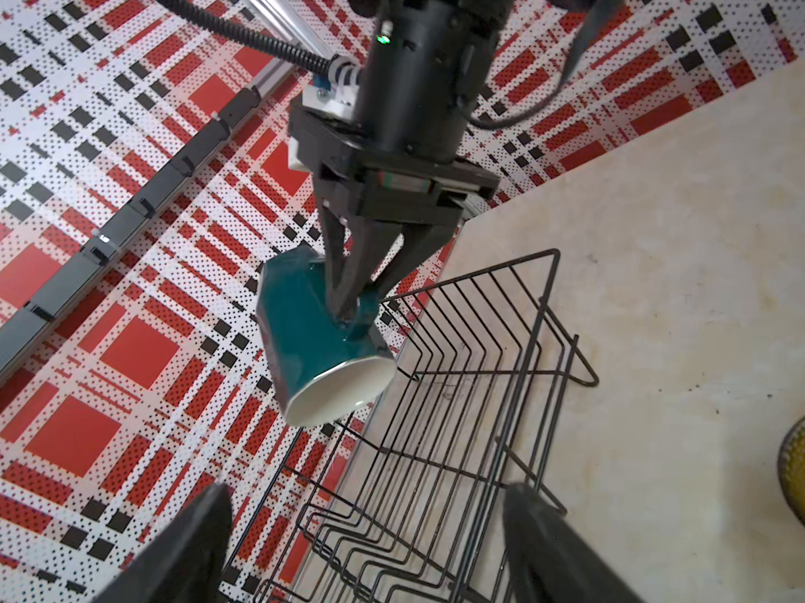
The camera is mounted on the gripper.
The vertical direction in the image that takes the gripper away from the rack @ <400, 530> is up.
Pushing the dark teal cup to the rack @ <400, 530> moves it, in depth from the camera, farther
To line the rack @ <400, 530> up with the gripper, the robot's other arm would have to move it in this image to the left.
